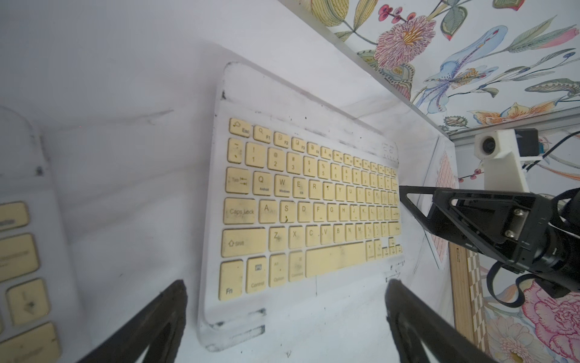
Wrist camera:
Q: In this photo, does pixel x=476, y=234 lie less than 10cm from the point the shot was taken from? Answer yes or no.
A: No
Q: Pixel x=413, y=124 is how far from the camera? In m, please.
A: 0.375m
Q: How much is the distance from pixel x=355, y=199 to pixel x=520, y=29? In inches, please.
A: 13.9in
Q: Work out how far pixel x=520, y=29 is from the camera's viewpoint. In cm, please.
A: 28.9cm
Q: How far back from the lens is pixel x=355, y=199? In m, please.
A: 0.203m
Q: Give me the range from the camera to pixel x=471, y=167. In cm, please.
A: 60.0cm
